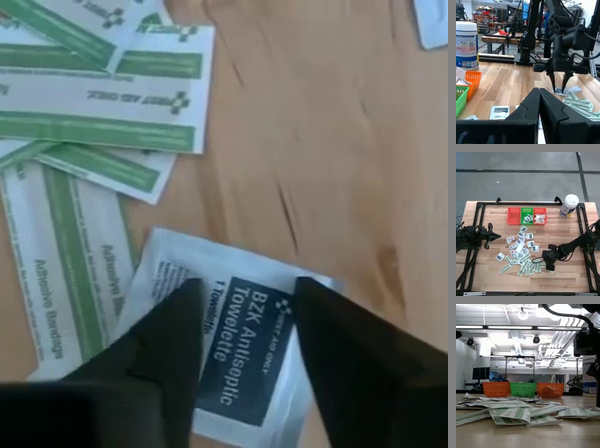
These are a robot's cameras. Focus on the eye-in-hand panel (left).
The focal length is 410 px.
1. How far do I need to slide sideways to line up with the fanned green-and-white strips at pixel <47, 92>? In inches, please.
2.2 in left
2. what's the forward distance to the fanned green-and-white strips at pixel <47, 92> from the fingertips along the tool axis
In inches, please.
0.8 in
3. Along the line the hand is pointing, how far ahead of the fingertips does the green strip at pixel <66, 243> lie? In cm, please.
0.8 cm
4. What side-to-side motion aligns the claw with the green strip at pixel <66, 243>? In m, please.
0.052 m left
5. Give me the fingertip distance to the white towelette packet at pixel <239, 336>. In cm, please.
1.2 cm
